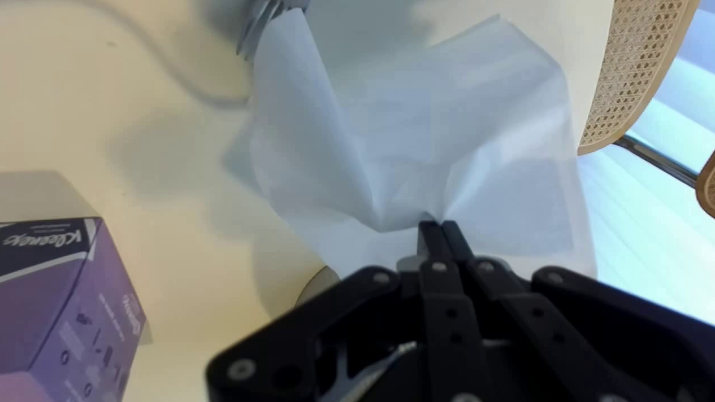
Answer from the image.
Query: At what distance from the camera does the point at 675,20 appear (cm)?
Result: about 59.9 cm
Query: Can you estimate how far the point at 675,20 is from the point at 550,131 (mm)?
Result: about 617 mm
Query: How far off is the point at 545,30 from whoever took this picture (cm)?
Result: about 26.9 cm
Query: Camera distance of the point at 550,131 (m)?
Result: about 0.173 m
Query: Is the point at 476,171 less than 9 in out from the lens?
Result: yes
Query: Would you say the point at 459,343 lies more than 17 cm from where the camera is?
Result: no
